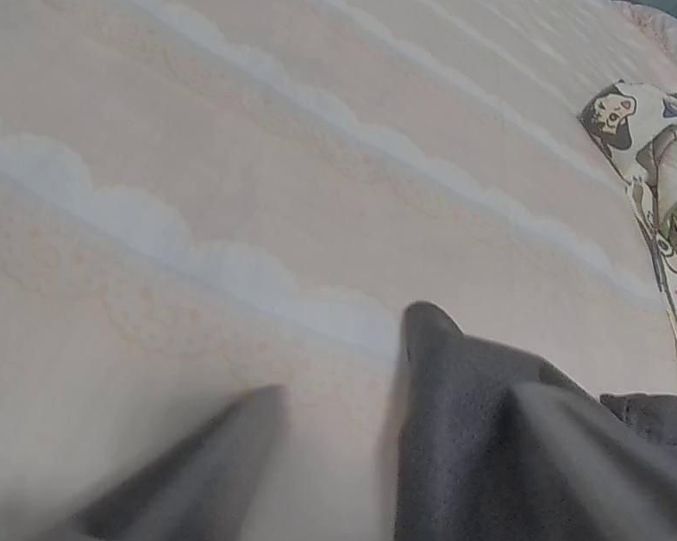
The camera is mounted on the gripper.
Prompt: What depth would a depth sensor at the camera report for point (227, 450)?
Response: From the viewpoint of this photo, point (227, 450) is 85 mm away.

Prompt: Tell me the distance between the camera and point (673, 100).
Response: In this image, the depth of point (673, 100) is roughly 267 mm.

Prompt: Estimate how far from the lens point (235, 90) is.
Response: The camera depth at point (235, 90) is 137 mm.

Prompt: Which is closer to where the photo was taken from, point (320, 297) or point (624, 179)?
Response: Of point (320, 297) and point (624, 179), nearest the camera position is point (320, 297).

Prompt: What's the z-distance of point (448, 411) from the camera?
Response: Looking through the camera, point (448, 411) is about 114 mm away.

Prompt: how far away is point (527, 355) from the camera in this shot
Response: In camera coordinates, point (527, 355) has a depth of 134 mm.

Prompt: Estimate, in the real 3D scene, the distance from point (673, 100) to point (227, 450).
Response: distance from point (673, 100) to point (227, 450) is roughly 368 mm

